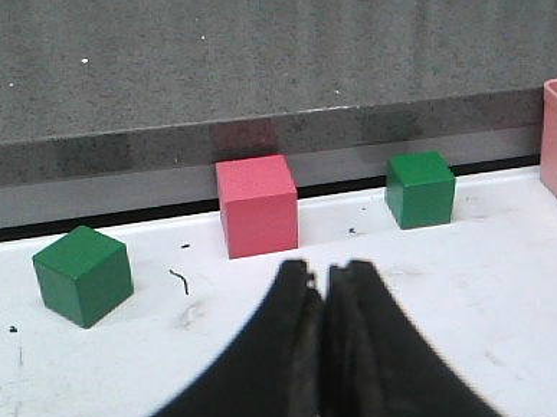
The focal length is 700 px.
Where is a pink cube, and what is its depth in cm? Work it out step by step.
Position in the image: (258, 204)
Endpoints: (252, 159), (265, 252)
Size in the image = √((265 - 252)² + (252 - 159)²) = 94 px
Real size ≈ 8.0 cm
Depth = focal length × real size / size in the image = 700 × 8.0 / 94 = 59.6 cm
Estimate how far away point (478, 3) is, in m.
0.880
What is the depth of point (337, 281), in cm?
11.4
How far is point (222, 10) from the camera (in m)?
0.831
